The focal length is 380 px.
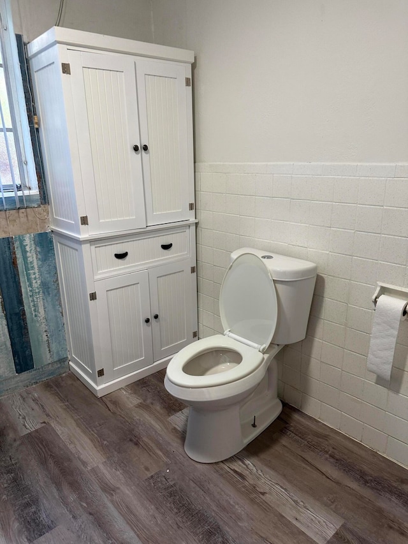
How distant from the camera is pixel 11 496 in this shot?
5.01 feet

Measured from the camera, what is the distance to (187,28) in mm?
2125

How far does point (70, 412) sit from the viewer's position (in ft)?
6.59

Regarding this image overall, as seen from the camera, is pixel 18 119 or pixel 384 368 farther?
pixel 18 119

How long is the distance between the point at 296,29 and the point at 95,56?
2.93 feet

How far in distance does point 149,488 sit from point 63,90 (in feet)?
5.67

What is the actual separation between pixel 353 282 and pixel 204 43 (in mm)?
1475

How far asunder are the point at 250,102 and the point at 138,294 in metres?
1.16

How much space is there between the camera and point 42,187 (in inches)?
82.3

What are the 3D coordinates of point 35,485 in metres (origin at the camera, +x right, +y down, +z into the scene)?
(-0.69, 0.88, 1.58)

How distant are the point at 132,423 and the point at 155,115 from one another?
5.23ft

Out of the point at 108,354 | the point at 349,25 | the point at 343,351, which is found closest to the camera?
the point at 349,25

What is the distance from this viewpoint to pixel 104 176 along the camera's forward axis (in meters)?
1.90

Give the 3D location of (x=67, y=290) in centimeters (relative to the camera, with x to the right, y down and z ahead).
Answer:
(-78, 11, 218)

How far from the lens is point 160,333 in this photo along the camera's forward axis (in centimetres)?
233

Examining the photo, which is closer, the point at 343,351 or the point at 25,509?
the point at 25,509

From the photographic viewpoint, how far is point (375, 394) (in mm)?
1661

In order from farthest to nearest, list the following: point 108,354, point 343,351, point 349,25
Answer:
1. point 108,354
2. point 343,351
3. point 349,25

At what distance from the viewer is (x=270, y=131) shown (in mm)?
1826

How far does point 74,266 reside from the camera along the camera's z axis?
2.02 metres

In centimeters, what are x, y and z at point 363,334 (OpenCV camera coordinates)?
(69, 27, 166)

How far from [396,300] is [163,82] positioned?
1556 mm

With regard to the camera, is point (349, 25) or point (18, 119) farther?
point (18, 119)
